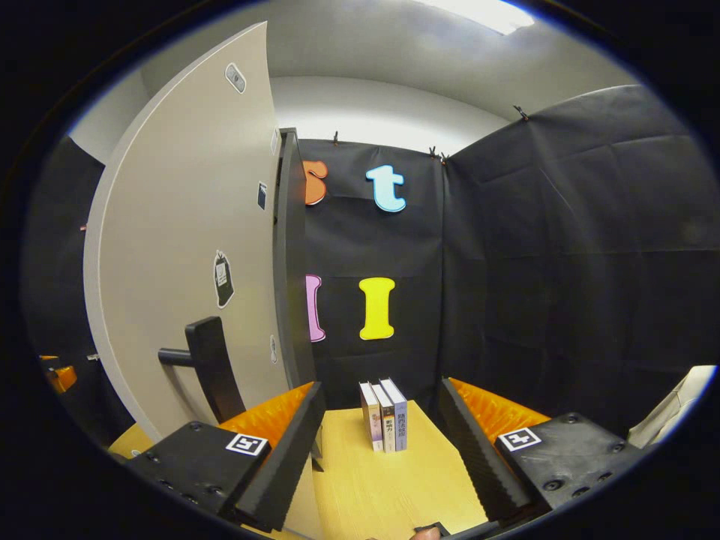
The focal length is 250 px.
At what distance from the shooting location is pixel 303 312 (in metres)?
0.568

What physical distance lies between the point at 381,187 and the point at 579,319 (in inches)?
37.42

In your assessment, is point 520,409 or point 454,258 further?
point 454,258

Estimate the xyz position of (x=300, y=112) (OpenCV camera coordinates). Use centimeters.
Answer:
(-33.6, -94.4, 98.6)

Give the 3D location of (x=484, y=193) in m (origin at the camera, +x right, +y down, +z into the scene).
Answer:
(0.491, -0.356, 0.825)

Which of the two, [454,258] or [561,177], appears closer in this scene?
[561,177]

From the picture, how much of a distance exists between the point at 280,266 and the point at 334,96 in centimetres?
132.6

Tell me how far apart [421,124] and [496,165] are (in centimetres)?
65.7

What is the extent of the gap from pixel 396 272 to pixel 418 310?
0.221 metres

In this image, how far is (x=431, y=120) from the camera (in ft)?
3.754

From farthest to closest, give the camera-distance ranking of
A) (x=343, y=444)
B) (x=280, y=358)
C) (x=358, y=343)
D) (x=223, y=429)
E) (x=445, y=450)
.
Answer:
(x=358, y=343), (x=343, y=444), (x=445, y=450), (x=280, y=358), (x=223, y=429)

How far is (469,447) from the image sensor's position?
65 millimetres

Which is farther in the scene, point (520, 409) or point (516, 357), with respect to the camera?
point (516, 357)

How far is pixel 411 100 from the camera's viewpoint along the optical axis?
44.89 inches

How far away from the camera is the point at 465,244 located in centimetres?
93.5

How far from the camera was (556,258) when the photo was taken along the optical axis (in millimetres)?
530

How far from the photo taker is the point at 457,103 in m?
1.228

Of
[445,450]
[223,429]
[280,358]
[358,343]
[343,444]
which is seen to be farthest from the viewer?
[358,343]

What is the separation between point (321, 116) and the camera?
1007 millimetres

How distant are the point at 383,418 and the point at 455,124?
5.693 ft

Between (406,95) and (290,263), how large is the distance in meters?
1.510

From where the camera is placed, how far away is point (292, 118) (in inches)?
38.17

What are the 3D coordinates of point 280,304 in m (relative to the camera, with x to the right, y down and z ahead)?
(-0.137, 0.065, 0.389)
